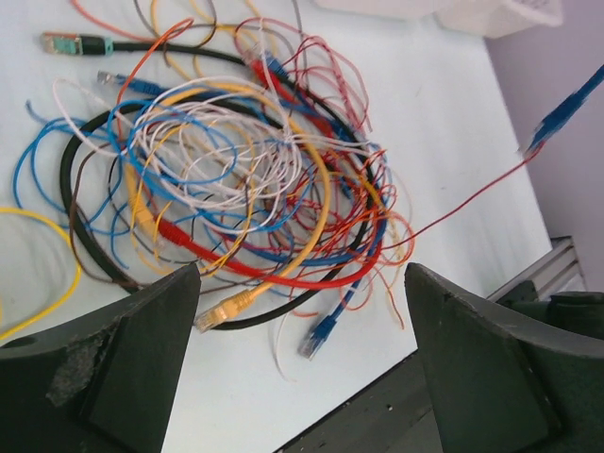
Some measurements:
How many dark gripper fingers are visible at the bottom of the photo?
There are two dark gripper fingers.
How long would a straight line from the yellow plug located at (219, 311) to the blue plug located at (321, 335) be in m? No need to be exact. Use a full sentence.
The blue plug located at (321, 335) lies at a distance from the yellow plug located at (219, 311) of about 0.11 m.
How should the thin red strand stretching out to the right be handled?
Gently, without tugging it hard.
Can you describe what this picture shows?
A tangle of thin wires and thicker network cables in many colours lies on a white surface. Two dark gripper fingers reach in from the bottom of the view. A thin red strand stretches from the pile towards a blurry blue object on the right.
